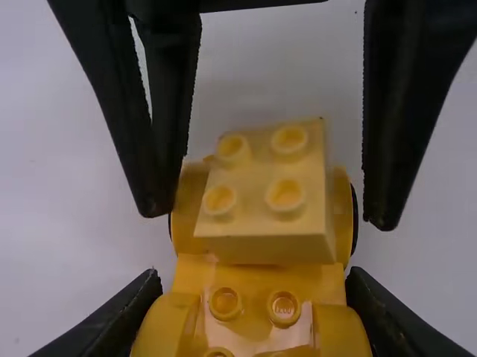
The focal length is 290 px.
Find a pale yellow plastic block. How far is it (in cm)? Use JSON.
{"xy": [255, 191], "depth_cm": 7.5}
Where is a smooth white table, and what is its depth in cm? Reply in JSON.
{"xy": [60, 245], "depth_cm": 12.4}
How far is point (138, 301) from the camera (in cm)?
7.3
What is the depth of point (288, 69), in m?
0.174
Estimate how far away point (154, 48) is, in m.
0.096
